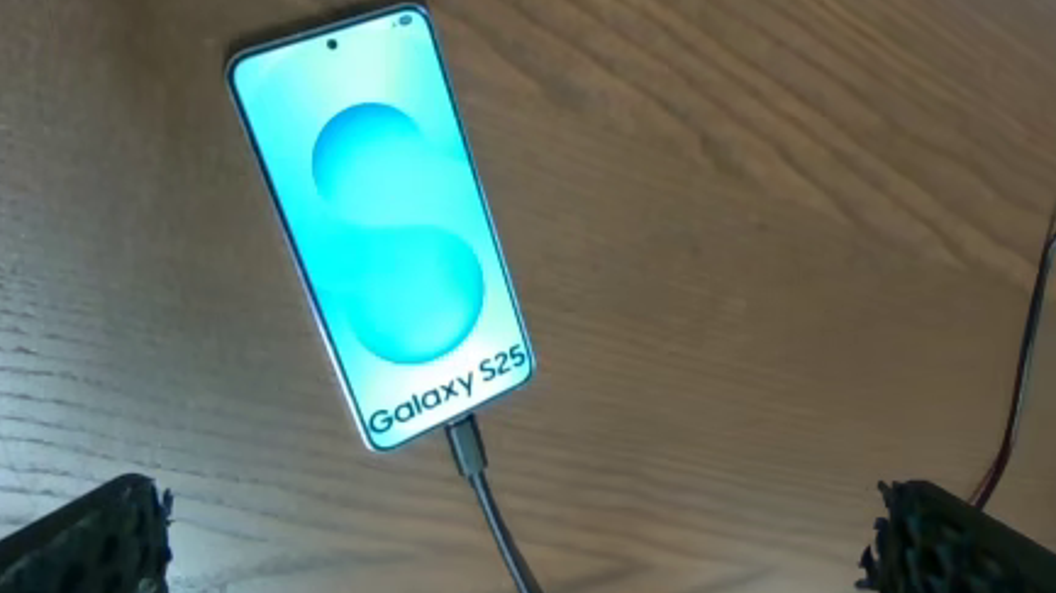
| camera-to-phone distance | 25.6 cm. |
| the phone width estimate | 6.8 cm. |
| the phone max extent | 14.3 cm. |
